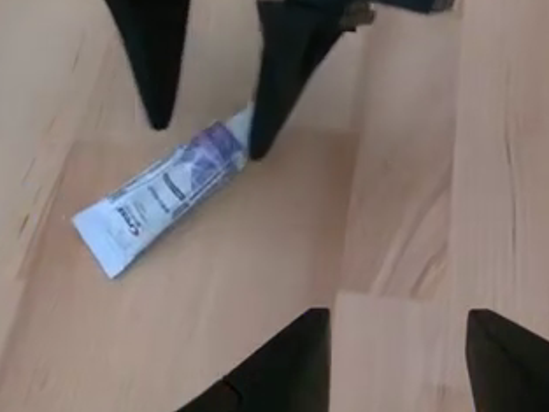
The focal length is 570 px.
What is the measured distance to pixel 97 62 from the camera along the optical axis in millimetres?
314

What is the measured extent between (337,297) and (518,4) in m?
0.188

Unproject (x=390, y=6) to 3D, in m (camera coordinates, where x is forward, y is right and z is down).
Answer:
(0.184, 0.038, -0.065)

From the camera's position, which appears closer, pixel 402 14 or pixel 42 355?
pixel 42 355

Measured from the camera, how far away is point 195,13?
31.9 cm

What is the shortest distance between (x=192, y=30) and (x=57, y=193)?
11.0cm

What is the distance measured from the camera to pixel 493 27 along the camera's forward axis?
291 millimetres

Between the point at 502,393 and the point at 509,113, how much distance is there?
0.217 metres

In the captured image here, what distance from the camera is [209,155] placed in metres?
0.259

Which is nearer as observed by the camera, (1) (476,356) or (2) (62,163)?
(1) (476,356)

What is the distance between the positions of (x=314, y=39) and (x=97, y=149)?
0.426 feet

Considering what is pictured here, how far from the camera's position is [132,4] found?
0.772 ft

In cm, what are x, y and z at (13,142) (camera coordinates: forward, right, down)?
(30.0, -12.7, -3.0)

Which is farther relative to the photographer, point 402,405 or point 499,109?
point 499,109

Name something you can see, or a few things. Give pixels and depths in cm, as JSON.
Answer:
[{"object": "tube", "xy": [156, 202], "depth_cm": 25.8}]

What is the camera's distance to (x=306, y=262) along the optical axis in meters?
0.252

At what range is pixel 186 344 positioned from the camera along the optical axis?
0.244 m

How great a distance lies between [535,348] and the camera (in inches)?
3.13
